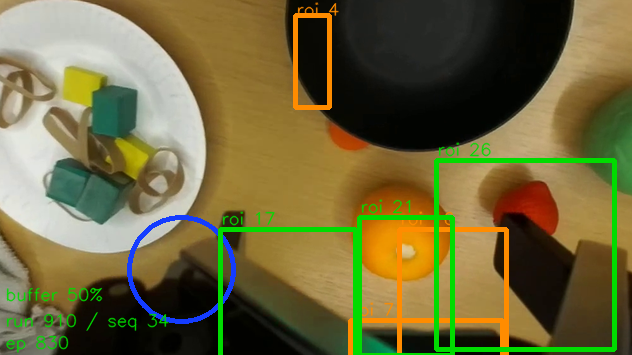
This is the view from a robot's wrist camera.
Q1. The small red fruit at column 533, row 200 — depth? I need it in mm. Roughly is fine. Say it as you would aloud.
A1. three hundred sixty-seven millimetres

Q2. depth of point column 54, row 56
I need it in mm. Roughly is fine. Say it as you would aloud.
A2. three hundred ninety-one millimetres

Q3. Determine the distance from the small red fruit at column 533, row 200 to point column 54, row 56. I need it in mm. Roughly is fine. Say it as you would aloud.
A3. four hundred fourteen millimetres

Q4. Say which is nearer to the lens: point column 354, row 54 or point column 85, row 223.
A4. point column 354, row 54

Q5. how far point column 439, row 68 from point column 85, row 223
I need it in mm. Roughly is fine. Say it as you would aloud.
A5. three hundred fifty-eight millimetres

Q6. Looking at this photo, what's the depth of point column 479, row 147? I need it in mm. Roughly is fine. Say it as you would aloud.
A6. three hundred eighty-two millimetres

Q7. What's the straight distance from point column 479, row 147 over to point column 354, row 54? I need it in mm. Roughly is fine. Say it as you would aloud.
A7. one hundred twenty-five millimetres

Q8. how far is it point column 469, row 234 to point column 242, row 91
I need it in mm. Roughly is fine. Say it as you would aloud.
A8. two hundred thirty-one millimetres

